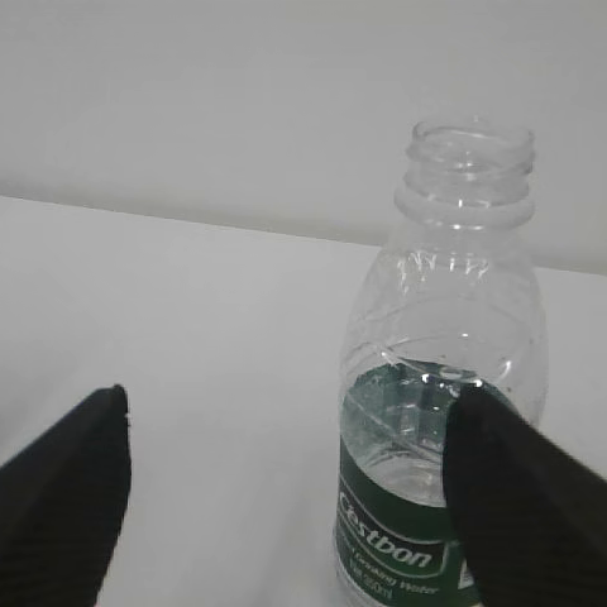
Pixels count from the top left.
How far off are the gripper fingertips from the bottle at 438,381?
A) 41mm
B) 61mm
B

